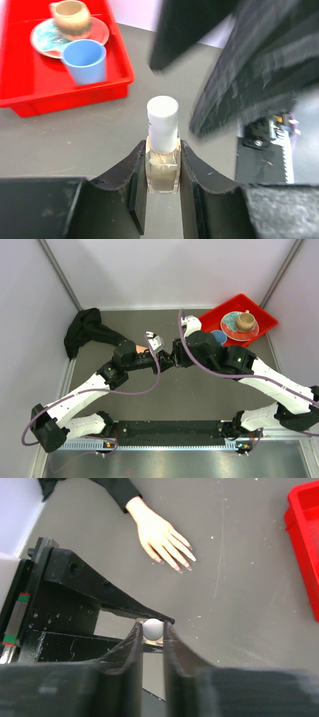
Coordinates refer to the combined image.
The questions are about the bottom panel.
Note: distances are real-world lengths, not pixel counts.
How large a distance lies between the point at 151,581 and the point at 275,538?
311 millimetres

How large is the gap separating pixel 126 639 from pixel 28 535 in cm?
66.4

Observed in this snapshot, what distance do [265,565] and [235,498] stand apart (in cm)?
18.7

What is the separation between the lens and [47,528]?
1.925 feet

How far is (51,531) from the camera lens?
22.93 inches

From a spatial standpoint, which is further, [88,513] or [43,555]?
[88,513]

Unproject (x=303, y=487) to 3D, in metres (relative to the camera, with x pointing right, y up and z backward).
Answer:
(0.286, 0.221, -0.383)

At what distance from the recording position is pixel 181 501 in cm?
51.6

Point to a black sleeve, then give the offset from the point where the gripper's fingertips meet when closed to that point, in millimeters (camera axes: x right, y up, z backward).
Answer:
(117, 490), offset (-103, 298, -345)

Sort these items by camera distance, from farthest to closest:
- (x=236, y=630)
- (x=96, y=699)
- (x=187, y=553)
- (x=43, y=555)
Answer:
(x=187, y=553) → (x=236, y=630) → (x=43, y=555) → (x=96, y=699)

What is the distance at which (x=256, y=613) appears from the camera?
0.436 metres

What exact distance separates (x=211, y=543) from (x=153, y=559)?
151 mm

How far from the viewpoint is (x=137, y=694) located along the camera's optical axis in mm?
83

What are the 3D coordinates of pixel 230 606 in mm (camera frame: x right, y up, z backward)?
(164, -17, -449)

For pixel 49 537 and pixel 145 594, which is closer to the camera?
pixel 145 594

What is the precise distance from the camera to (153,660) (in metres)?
0.463

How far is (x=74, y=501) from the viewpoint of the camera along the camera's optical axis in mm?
583

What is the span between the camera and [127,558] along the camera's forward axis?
1.703 ft
